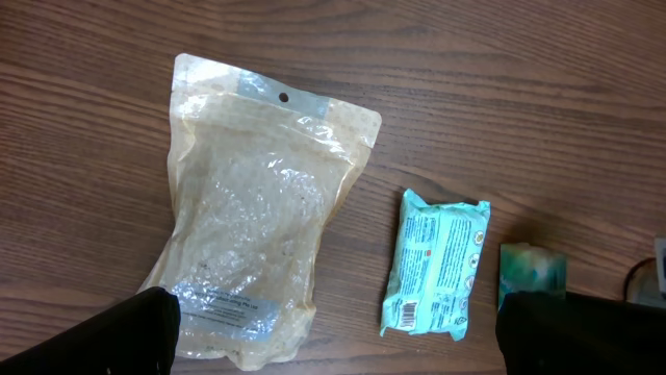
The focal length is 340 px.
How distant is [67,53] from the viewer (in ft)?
0.835

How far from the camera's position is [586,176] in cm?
31.9

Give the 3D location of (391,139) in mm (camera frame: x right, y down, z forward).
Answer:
(50, -43, 293)

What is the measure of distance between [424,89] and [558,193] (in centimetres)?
16.4

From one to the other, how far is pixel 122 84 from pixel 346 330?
27.5 cm

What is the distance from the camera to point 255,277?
0.252 m

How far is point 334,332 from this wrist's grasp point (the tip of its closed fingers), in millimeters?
226

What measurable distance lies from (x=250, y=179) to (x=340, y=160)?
70mm

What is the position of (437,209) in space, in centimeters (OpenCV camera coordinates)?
(8.4, 1.7, 27.4)

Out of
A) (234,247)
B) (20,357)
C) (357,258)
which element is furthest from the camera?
(357,258)

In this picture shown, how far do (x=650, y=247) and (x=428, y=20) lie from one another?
31.5 cm

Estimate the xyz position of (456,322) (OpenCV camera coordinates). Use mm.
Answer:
(107, 117, 293)

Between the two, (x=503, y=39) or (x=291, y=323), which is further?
(x=503, y=39)

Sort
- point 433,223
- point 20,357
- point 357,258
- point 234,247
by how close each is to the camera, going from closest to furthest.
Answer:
point 20,357, point 234,247, point 433,223, point 357,258

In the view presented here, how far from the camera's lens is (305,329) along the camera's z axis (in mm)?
273

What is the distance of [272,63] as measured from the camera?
0.275 metres

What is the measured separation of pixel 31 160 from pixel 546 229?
0.443 metres

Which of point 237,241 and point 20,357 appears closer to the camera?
point 20,357

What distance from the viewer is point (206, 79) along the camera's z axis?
0.796 ft

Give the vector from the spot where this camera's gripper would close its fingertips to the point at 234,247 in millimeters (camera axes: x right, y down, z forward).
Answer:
(-71, 9, 151)

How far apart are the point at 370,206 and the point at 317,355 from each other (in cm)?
14.1

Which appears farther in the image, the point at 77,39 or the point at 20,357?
the point at 77,39

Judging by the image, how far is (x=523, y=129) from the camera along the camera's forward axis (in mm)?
308

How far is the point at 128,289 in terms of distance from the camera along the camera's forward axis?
27.4 cm

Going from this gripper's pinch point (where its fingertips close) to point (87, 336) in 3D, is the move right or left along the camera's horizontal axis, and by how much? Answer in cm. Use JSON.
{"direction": "left", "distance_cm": 4.7}

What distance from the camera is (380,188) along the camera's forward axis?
0.967 ft

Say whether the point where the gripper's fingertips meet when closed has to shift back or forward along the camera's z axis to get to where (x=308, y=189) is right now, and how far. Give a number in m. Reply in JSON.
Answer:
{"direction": "forward", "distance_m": 0.159}
